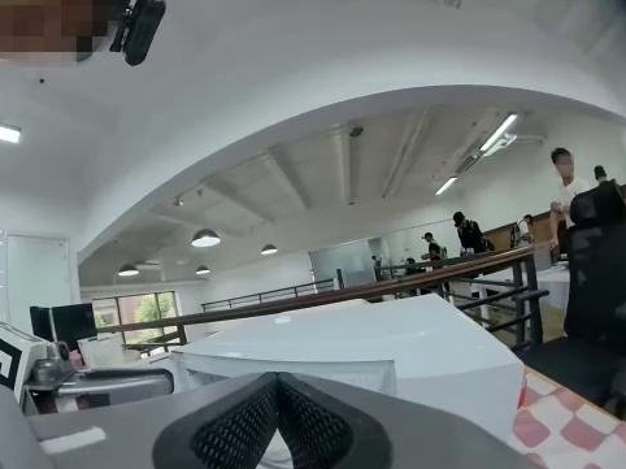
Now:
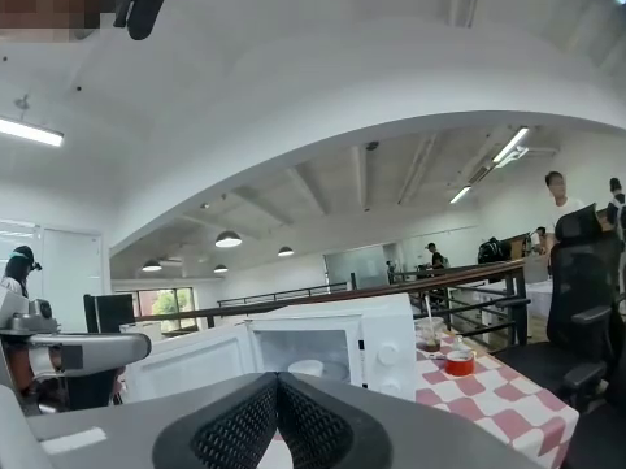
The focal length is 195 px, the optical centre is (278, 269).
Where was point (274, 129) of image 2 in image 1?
[246, 107]
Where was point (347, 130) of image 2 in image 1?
[330, 103]
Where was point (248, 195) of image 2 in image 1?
[227, 191]
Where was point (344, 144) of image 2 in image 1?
[328, 124]
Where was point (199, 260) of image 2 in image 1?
[178, 262]
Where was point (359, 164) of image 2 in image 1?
[342, 155]
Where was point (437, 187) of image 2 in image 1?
[421, 179]
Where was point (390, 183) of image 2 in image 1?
[374, 176]
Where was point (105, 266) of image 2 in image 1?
[74, 273]
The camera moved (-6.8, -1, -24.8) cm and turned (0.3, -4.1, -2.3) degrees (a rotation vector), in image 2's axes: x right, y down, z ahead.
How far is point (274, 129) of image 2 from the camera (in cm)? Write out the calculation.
Match in image 1: (246, 107)
Lens distortion: too large to triangulate
Depth ≈ 150.7 cm
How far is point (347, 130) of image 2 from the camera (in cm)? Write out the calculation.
Match in image 1: (330, 103)
Lens distortion: too large to triangulate
Depth ≈ 126.1 cm
